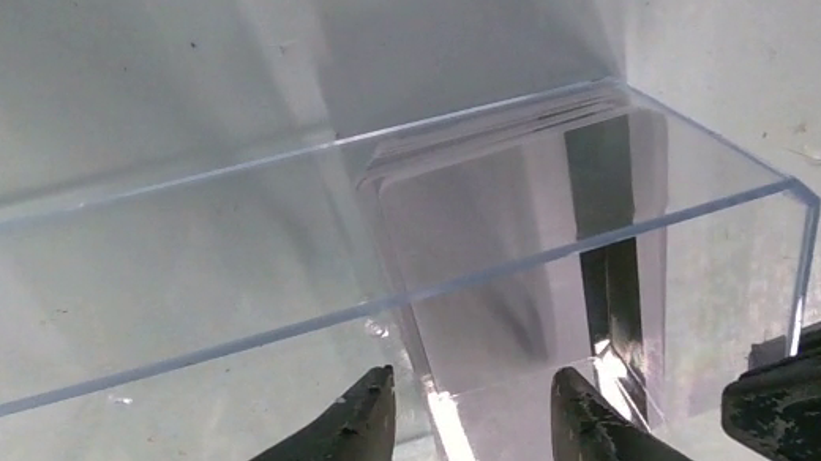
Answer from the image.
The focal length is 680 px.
Hey, is the credit cards at column 499, row 234 within 1 centimeter of your fingertips right now?
1. Yes
2. No
-> 2
